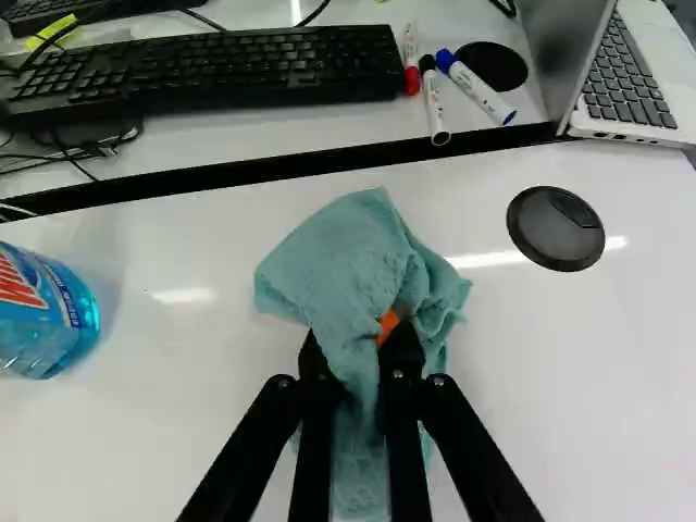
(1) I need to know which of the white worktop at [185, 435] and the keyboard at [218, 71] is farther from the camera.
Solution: The keyboard
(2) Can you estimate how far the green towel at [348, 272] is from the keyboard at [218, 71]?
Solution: 29 cm
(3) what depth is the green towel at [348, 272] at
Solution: 12 cm
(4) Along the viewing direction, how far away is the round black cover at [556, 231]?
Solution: 24 cm
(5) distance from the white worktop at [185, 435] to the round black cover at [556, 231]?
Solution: 35 cm
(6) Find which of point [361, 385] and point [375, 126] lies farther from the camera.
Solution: Point [375, 126]
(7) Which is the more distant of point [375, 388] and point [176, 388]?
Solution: Point [176, 388]
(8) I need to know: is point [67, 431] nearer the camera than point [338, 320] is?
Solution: No
